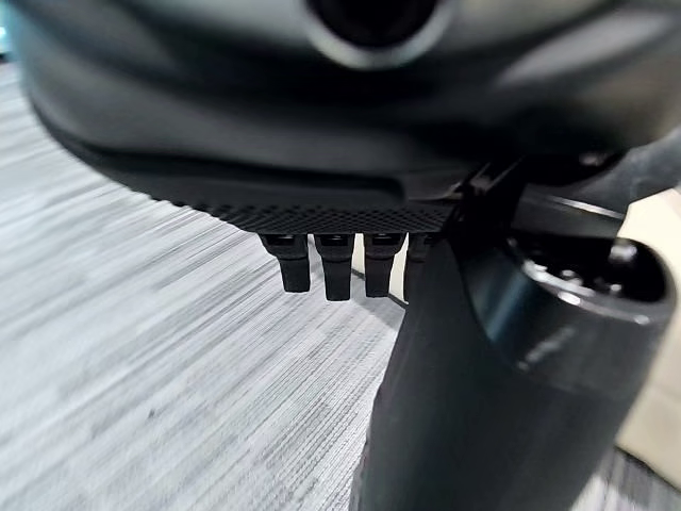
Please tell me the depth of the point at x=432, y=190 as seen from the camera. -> 0.065 m
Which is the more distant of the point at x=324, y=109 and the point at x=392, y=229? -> the point at x=392, y=229
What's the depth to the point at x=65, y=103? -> 0.046 m
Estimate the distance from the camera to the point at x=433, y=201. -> 0.071 m
